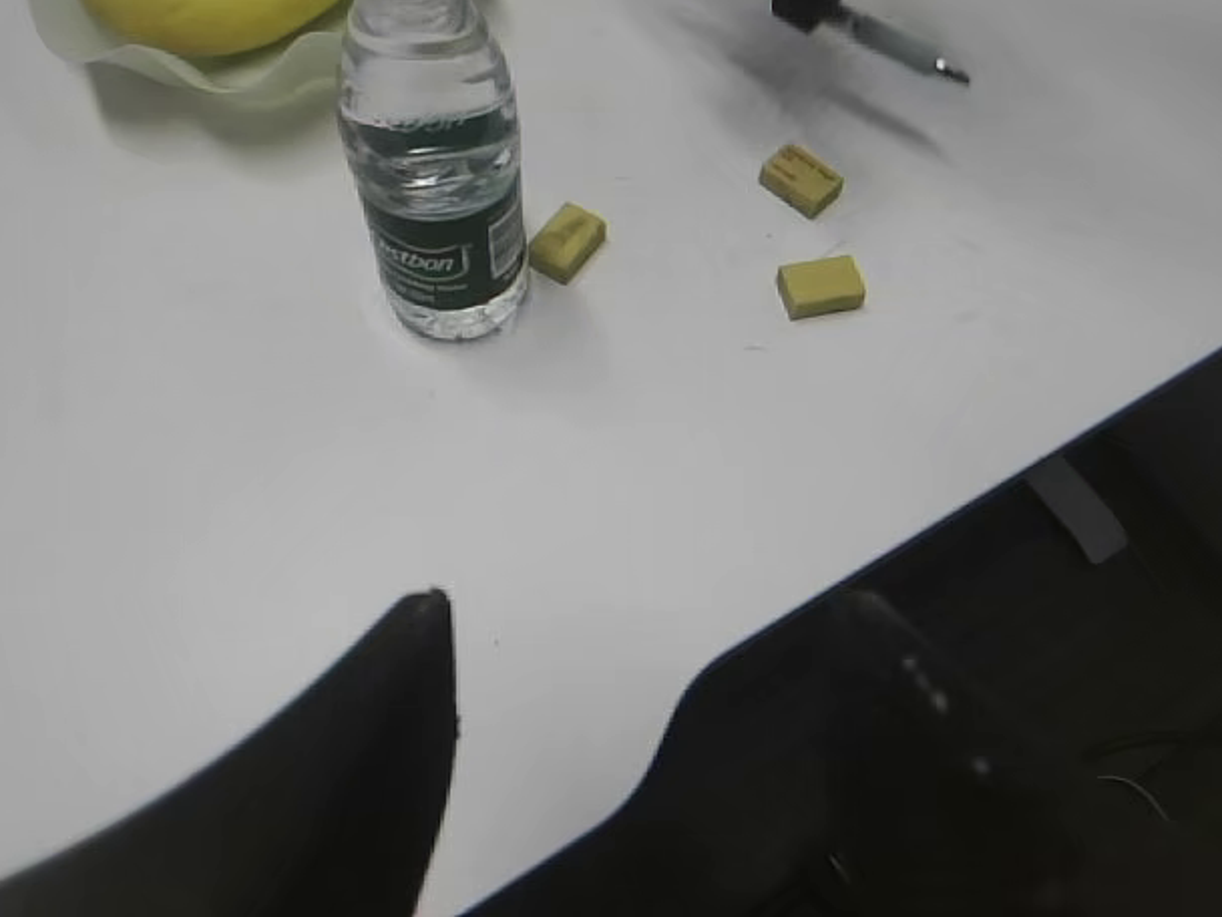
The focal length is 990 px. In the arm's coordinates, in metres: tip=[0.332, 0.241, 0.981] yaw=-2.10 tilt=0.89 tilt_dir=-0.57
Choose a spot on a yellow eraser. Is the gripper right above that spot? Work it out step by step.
Yellow eraser: at (790, 173)
Going straight down, the gripper lands at: (593, 859)
Gap right in the picture ≈ 0.083 m
Gap up in the picture ≈ 0.274 m
Picture right, in the arm's axes = (cos(yaw), sin(yaw)) = (cos(-2.10), sin(-2.10)) = (-0.505, -0.863)
Picture up, in the arm's axes = (-sin(yaw), cos(yaw)) = (0.863, -0.505)
Move = gap right · picture right + gap up · picture up = 0.083 · (-0.505, -0.863) + 0.274 · (0.863, -0.505) = (0.195, -0.210) m
New position = tip + move = (0.332, 0.241) + (0.195, -0.210) = (0.527, 0.031) m
Length of the move = √(0.195² + (-0.210)²) = 0.287 m
Lined up (within 0.02 m)? 0.287 ≥ 0.02, so no
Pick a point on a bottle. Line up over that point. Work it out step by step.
Bottle: at (425, 83)
Going straight down, the gripper lands at: (593, 859)
Gap right in the picture ≈ -0.056 m
Gap up in the picture ≈ 0.198 m
Picture right, in the arm's axes = (cos(yaw), sin(yaw)) = (cos(-2.10), sin(-2.10)) = (-0.505, -0.863)
Picture up, in the arm's axes = (-sin(yaw), cos(yaw)) = (0.863, -0.505)
Move = gap right · picture right + gap up · picture up = -0.056 · (-0.505, -0.863) + 0.198 · (0.863, -0.505) = (0.199, -0.052) m
New position = tip + move = (0.332, 0.241) + (0.199, -0.052) = (0.531, 0.189) m
Length of the move = √(0.199² + (-0.052)²) = 0.206 m
Lined up before the move (within 0.02 m)? 0.206 ≥ 0.02, so no
